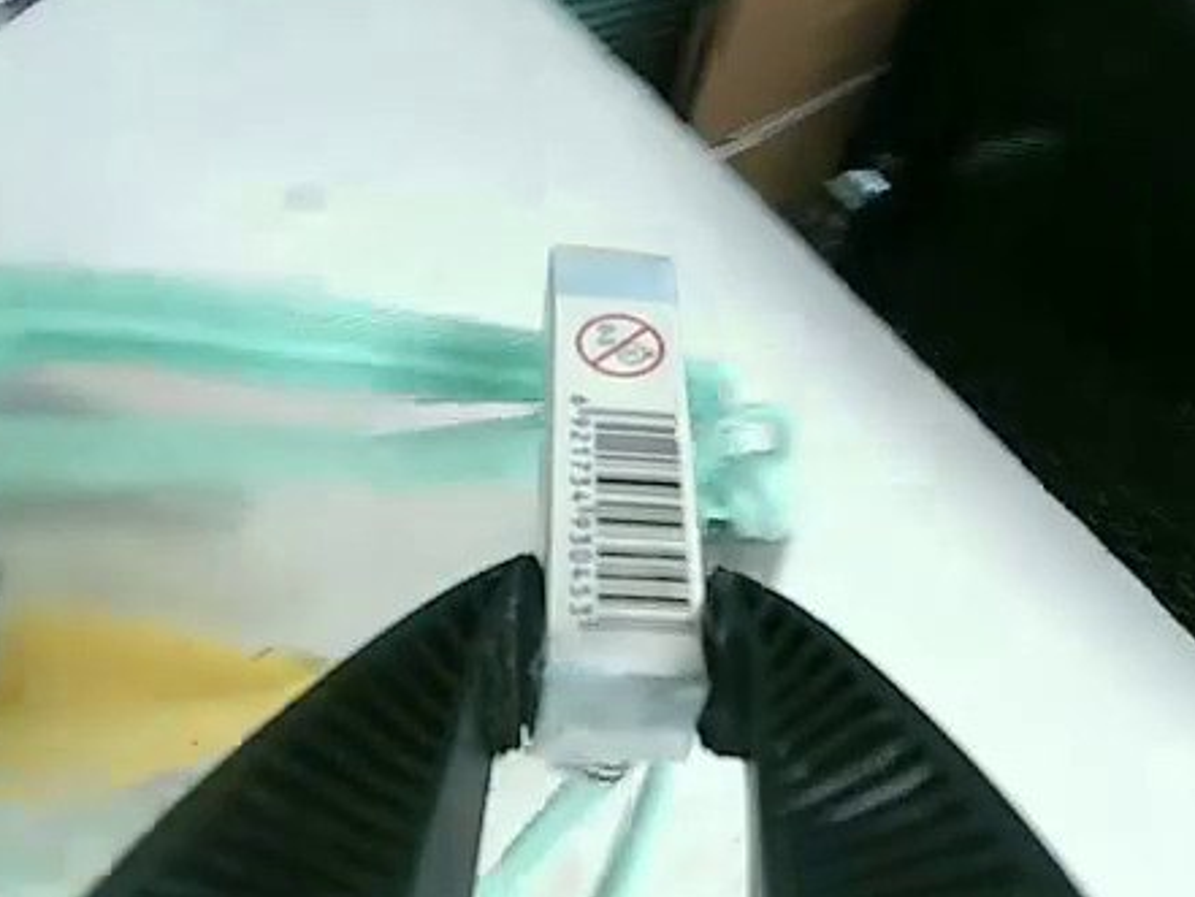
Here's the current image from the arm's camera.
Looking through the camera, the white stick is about 14.9 cm away.
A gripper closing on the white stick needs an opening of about 1.8 cm.
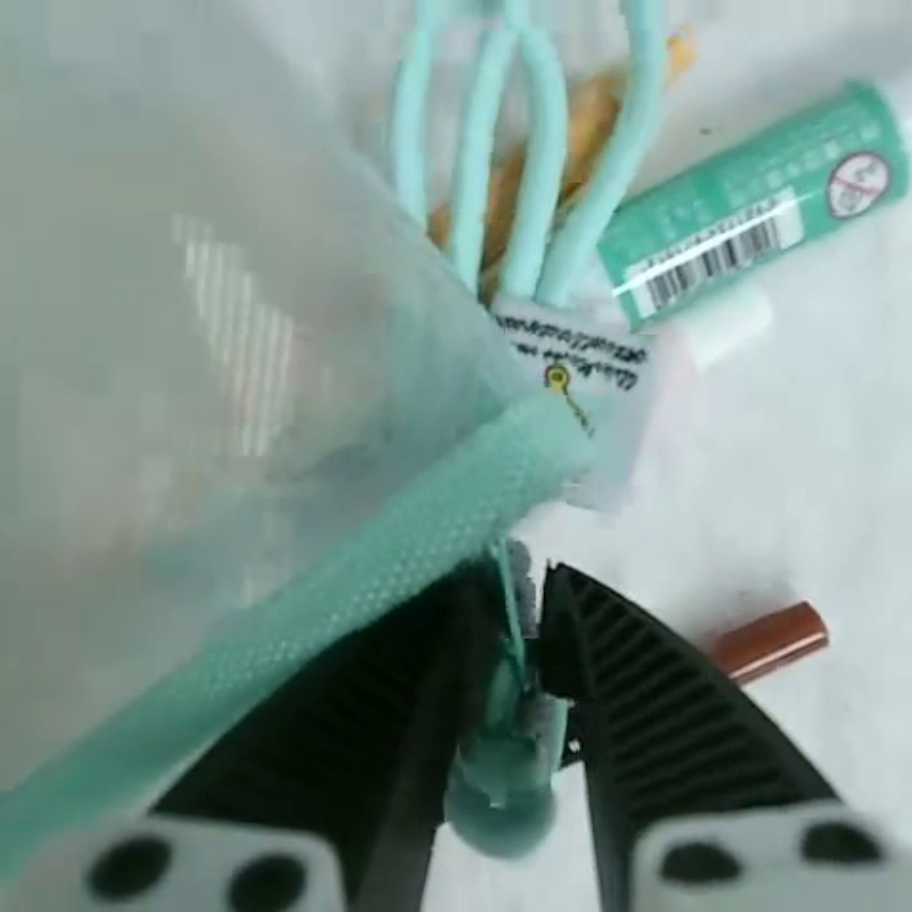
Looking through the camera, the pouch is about 15.4 cm away.
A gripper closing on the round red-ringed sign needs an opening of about 1.3 cm.
